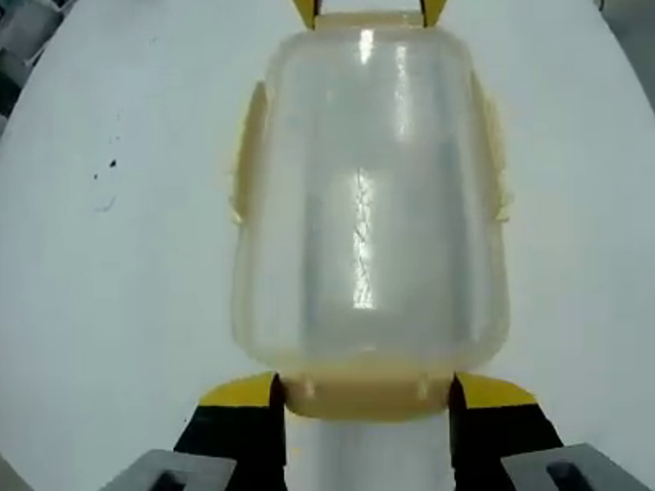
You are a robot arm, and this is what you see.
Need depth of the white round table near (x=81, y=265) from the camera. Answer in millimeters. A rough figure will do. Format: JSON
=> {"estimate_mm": 313}
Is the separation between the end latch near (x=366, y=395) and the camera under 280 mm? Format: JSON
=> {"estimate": true}
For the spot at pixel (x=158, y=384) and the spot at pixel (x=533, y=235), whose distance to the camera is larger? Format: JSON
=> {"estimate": "spot at pixel (x=158, y=384)"}
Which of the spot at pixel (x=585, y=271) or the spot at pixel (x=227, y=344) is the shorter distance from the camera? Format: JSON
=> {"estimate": "spot at pixel (x=585, y=271)"}
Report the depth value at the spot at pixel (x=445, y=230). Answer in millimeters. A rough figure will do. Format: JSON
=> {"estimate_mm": 192}
